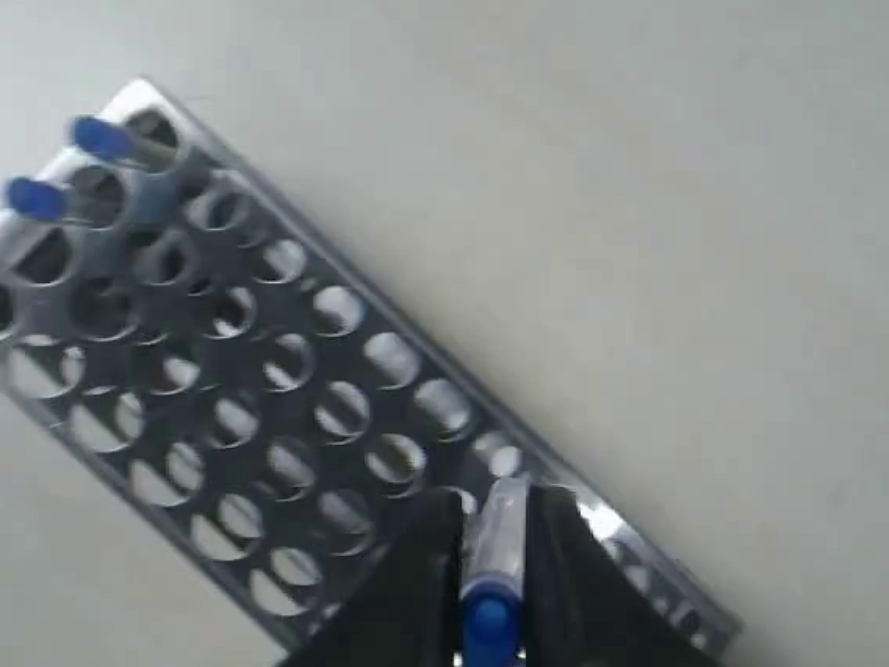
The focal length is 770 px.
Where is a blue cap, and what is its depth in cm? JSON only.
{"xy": [99, 137], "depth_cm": 22.5}
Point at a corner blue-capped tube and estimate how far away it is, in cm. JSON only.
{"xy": [503, 645], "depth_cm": 10.0}
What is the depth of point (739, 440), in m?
0.354
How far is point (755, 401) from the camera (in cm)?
35.6
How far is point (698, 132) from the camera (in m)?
0.362
